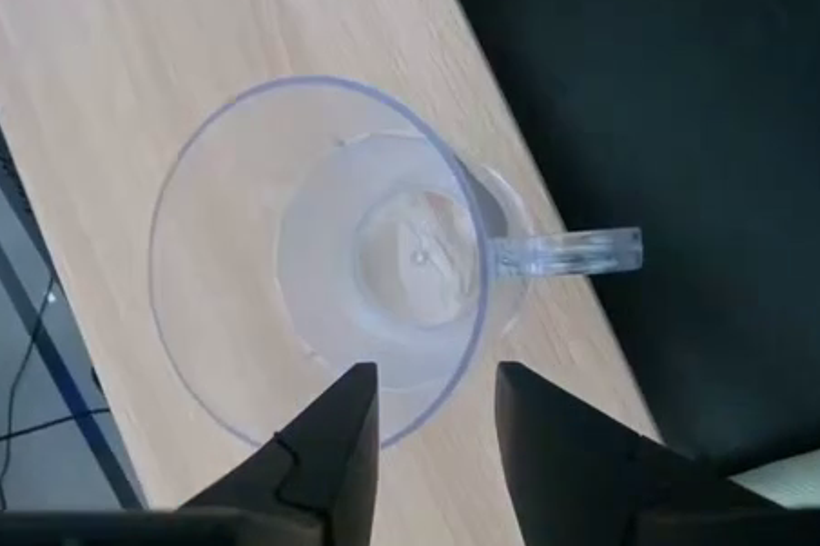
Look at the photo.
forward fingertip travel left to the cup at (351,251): 9.4 centimeters
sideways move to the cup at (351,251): 2.2 centimeters left
